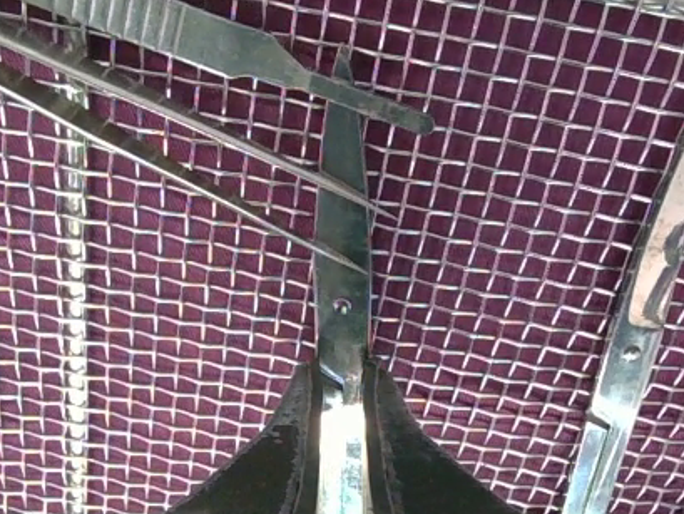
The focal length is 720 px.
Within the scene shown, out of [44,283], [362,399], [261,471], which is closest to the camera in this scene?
[261,471]

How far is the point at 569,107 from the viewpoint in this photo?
0.130m

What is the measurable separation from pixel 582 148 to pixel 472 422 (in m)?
0.066

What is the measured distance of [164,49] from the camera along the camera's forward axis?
5.15 inches

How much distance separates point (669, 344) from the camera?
0.150 m

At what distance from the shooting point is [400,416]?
0.111 meters

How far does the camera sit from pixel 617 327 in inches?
5.80

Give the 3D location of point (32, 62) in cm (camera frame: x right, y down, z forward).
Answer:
(-5.6, -3.5, 13.3)

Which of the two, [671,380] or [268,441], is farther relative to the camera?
[671,380]

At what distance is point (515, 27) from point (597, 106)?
0.068 ft

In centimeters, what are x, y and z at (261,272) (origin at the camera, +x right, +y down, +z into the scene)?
(-1.6, 0.3, 14.8)

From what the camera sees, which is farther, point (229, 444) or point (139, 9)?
point (229, 444)

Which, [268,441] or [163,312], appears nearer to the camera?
[268,441]

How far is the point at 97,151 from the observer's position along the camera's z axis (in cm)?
13.9

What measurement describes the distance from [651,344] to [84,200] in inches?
4.69

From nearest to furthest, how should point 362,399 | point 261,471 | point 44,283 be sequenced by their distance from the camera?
point 261,471, point 362,399, point 44,283

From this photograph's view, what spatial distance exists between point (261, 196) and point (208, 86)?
0.074ft

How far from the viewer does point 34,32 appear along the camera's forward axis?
132 millimetres

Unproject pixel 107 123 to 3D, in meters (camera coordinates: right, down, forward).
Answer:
(-0.044, -0.025, 0.138)

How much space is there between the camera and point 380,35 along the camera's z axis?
5.00 inches

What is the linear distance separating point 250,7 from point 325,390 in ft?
0.222

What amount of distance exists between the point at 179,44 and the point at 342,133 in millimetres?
33

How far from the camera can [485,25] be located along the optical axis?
125 millimetres
